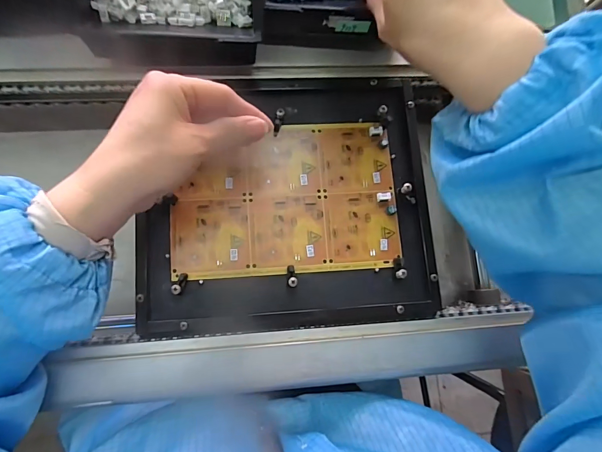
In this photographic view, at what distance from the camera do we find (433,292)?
0.328m

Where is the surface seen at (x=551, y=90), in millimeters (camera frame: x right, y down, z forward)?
(133, -72, 194)

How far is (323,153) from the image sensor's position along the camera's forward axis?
0.342 metres

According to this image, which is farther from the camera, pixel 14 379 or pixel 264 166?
pixel 264 166

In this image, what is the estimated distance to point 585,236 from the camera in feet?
0.658

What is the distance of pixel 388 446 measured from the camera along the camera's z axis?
0.274 m

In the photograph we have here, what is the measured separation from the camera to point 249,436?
0.905 feet

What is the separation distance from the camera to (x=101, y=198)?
19.5 centimetres

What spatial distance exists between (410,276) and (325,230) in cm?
9.0

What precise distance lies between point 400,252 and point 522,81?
176 mm

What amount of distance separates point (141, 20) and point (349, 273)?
0.286 meters

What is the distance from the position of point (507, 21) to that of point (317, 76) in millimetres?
184

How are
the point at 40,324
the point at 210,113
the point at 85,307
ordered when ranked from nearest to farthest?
the point at 40,324
the point at 85,307
the point at 210,113

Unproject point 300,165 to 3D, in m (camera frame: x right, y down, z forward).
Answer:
(-0.001, -0.058, 0.335)

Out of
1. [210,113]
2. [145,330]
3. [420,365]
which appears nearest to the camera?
[210,113]

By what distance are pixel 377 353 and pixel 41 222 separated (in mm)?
277

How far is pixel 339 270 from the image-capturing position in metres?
0.328

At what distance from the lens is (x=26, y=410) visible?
0.766ft

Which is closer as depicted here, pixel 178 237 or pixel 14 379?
pixel 14 379

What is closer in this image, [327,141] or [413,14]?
[413,14]

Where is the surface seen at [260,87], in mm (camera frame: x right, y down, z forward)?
(-40, -136, 342)

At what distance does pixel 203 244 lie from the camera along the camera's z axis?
0.312 m

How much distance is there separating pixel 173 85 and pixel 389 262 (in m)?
0.236
